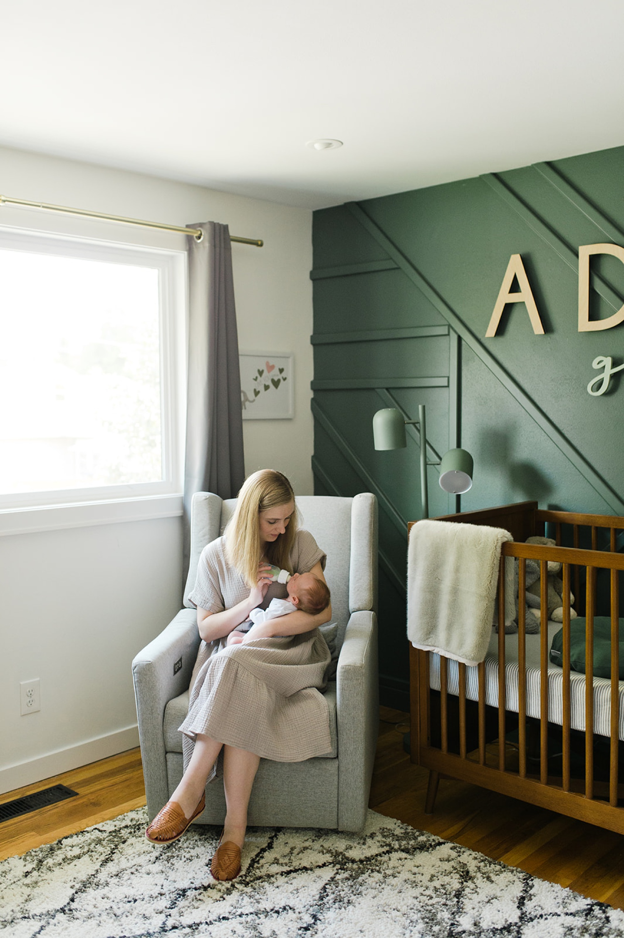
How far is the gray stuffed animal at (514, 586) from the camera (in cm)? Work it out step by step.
Edge pixels: (515, 558), (514, 633)
Physical span ≈ 25.7 cm
Span in the image = √((515 - 514)² + (633 - 558)²) = 75 px
Focal length ≈ 790 px
Distance from the camera = focal length · physical span / span in the image = 790 · 25.7 / 75 = 270.7 cm
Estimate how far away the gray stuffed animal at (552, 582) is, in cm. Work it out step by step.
Edge pixels: (529, 536), (558, 622)
Physical span ≈ 31.7 cm
Span in the image = √((558 - 529)² + (622 - 536)²) = 91 px
Distance from the camera = focal length · physical span / span in the image = 790 · 31.7 / 91 = 275.2 cm
